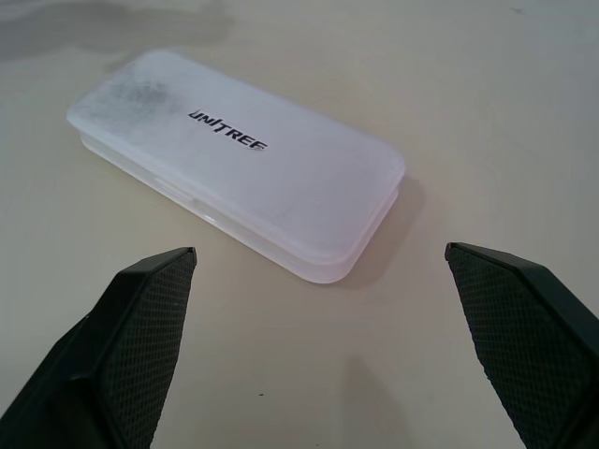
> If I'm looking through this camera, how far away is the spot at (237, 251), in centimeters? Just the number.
18.4
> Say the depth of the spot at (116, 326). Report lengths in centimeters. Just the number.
6.1
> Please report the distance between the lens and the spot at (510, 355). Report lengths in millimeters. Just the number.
73
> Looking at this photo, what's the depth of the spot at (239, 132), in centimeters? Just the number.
19.0
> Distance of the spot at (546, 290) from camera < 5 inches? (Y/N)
Y
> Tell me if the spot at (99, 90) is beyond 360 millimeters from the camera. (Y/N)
N
